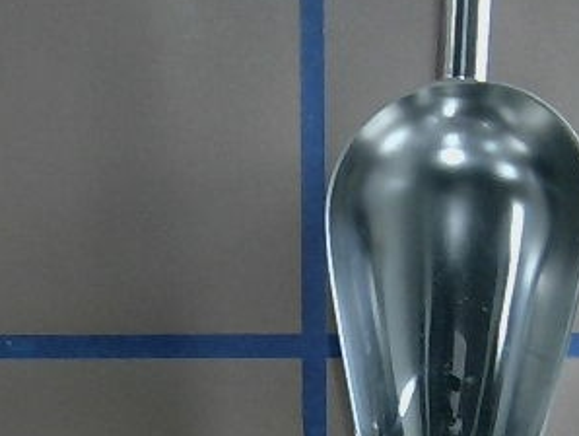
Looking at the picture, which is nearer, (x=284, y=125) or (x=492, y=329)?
(x=492, y=329)

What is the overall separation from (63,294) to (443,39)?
18.0 centimetres

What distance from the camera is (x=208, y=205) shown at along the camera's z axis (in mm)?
376

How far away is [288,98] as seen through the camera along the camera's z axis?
1.258 feet

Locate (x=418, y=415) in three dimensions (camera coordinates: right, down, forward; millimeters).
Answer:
(49, 75, 341)

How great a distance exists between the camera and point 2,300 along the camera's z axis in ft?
1.21

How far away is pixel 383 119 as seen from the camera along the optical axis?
1.094 feet

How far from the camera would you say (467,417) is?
0.34 metres

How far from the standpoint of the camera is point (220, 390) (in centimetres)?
36.3

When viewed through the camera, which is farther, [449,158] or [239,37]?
[239,37]

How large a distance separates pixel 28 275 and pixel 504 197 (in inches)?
7.59

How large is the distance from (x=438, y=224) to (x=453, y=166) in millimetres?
22

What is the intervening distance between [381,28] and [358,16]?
1.1 centimetres

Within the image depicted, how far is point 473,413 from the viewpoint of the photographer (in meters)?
0.34

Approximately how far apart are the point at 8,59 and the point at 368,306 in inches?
7.32

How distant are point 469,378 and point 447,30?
128mm

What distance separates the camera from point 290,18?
38.9 centimetres

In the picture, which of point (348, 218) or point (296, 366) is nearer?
point (348, 218)

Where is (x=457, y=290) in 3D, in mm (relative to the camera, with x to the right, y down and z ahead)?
(62, 27, 338)

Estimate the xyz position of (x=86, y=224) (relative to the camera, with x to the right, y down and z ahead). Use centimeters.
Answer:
(-8.5, 0.3, 37.4)

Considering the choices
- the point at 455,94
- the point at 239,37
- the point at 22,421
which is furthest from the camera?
the point at 239,37

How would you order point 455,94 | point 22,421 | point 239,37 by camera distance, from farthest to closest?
point 239,37 > point 22,421 > point 455,94

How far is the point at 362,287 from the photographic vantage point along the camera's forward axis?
339 mm
